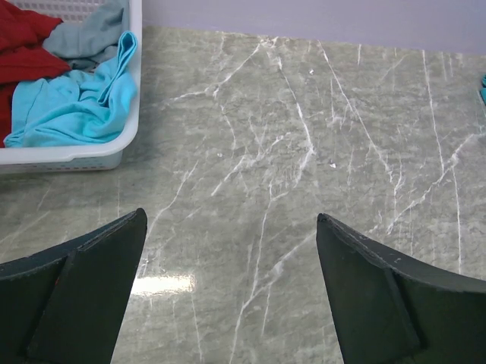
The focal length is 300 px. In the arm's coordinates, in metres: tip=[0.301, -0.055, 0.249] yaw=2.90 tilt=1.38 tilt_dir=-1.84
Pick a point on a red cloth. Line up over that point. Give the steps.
Red cloth: pixel (26, 61)
Where the gripper would land: (203, 291)
Error right in the picture ≈ -0.235 m
Error up in the picture ≈ 0.236 m
Picture right, in the arm's axes = (cos(yaw), sin(yaw)) = (cos(2.90), sin(2.90)) = (-0.971, 0.239)
Picture up, in the arm's axes = (-sin(yaw), cos(yaw)) = (-0.239, -0.971)
Move = error right × picture right + error up × picture up = -0.235 × (-0.971, 0.239) + 0.236 × (-0.239, -0.971) = (0.172, -0.285) m
New position = tip + move = (0.301, -0.055) + (0.172, -0.285) = (0.473, -0.340) m
Distance to move = √(0.172² + (-0.285)²) = 0.333 m
Lined up before moving (within 0.02 m)? 0.333 ≥ 0.02, so no
